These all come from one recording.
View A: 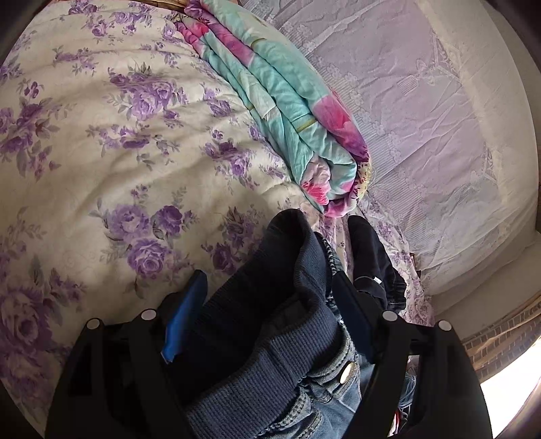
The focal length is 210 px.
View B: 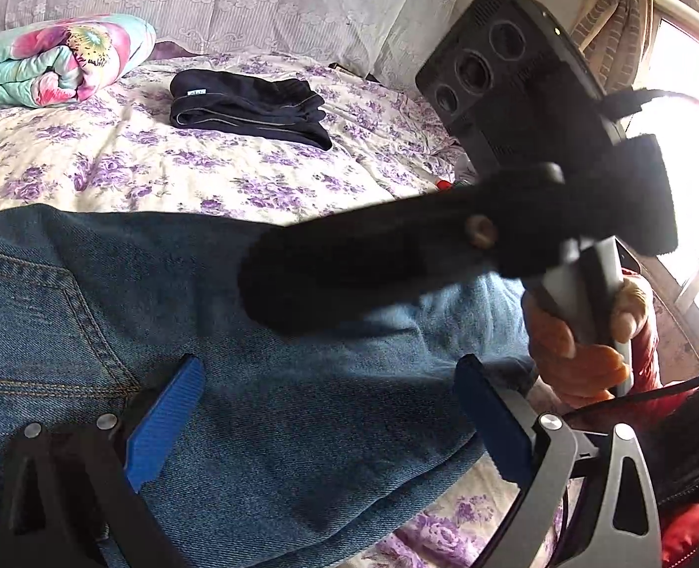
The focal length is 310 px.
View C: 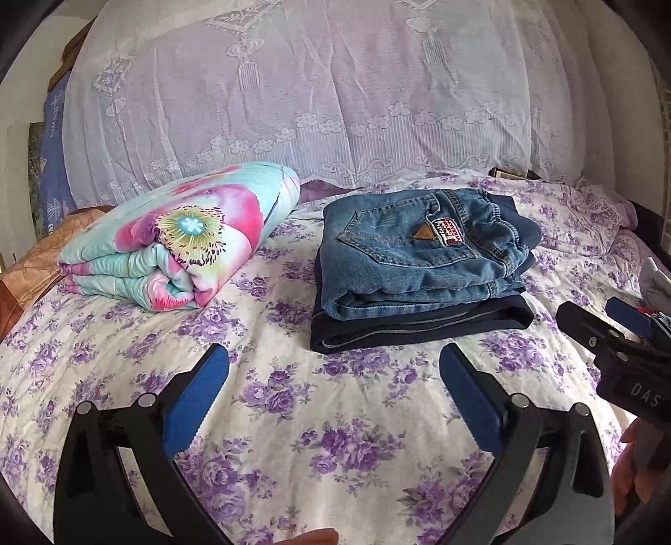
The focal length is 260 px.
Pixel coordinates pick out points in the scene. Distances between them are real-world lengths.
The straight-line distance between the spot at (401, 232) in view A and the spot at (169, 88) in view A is 77.4 cm.
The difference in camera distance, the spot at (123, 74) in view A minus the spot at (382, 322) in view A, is 2.7 cm.
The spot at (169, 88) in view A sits 13.0 cm from the camera.
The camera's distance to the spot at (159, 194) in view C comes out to 41.0 cm.
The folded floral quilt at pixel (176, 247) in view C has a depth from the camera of 23.8 cm.
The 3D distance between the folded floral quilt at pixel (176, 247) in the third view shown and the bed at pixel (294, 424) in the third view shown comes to 20.8 cm.
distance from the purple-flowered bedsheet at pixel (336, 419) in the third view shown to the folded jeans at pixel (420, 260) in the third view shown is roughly 15.9 cm
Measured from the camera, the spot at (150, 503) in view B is 6.0 cm away.
